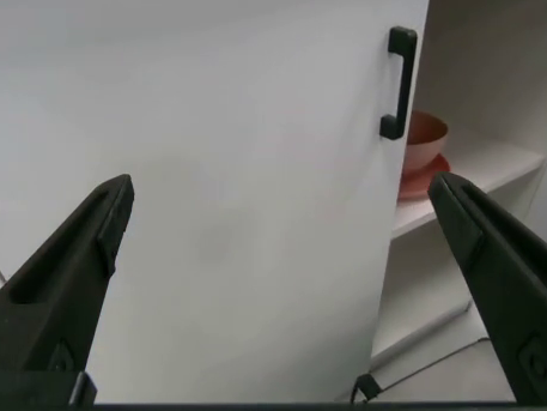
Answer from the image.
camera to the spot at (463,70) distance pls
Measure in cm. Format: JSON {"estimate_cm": 71.3}
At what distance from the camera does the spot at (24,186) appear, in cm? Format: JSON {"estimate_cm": 21.4}
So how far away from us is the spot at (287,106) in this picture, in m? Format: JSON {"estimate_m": 0.281}
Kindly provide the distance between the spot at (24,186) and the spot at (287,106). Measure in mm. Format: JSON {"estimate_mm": 175}
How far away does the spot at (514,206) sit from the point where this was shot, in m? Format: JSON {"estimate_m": 0.718}
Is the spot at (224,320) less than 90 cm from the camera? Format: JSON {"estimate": true}
